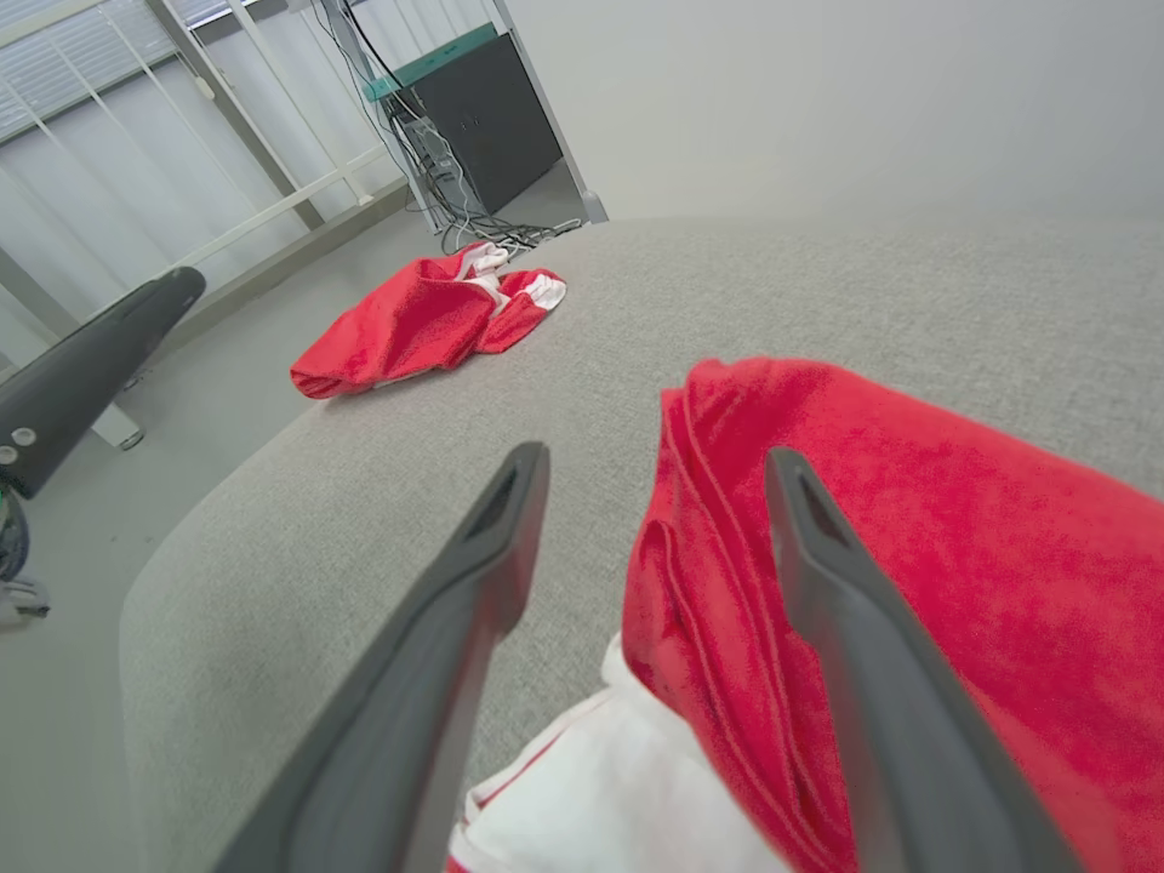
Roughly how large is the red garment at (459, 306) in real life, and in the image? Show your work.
Real size ~ 18.2 cm
Endpoints: (313, 344), (562, 281)
Size in pixels = sqrt((562 - 313)**2 + (344 - 281)**2) = 257 px
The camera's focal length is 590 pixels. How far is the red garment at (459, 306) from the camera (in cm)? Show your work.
Distance from the camera = focal length * real size / size in pixels = 590 * 18.2 / 257 = 41.8 cm
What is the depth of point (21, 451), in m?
0.18
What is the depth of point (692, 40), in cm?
69.8
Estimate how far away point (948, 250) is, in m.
0.30
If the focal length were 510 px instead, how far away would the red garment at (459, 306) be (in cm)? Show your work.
Distance from the camera = focal length * real size / size in pixels = 510 * 18.2 / 257 = 36.1 cm
